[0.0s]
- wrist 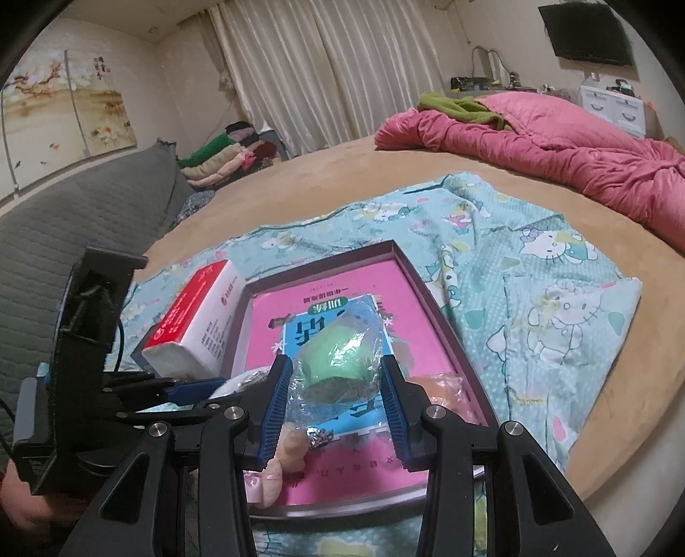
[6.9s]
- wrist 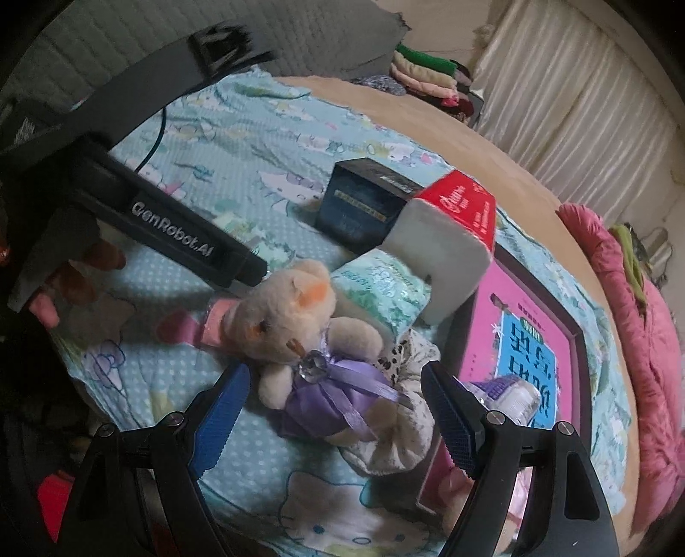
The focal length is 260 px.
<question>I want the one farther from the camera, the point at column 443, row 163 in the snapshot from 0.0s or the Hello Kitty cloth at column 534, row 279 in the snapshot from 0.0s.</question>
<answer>The point at column 443, row 163 in the snapshot from 0.0s.</answer>
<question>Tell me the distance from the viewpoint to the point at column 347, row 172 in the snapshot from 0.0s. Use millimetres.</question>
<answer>861 millimeters.</answer>
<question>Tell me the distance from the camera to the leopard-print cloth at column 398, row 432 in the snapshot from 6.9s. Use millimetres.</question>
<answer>124 millimeters.</answer>
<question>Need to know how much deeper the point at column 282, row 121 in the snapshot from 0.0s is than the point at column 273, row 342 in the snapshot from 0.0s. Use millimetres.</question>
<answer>1973 millimeters.</answer>
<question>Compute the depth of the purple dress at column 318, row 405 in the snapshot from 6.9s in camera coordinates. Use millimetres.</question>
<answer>111 millimeters.</answer>
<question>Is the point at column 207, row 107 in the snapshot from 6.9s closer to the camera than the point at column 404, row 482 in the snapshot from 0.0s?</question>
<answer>No.</answer>
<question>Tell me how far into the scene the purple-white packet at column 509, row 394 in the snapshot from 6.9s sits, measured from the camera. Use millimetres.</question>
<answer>116 millimeters.</answer>
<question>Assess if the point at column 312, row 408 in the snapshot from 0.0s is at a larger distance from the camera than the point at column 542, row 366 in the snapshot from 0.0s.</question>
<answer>No.</answer>
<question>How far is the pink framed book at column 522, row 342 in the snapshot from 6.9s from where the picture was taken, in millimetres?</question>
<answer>237 millimeters.</answer>
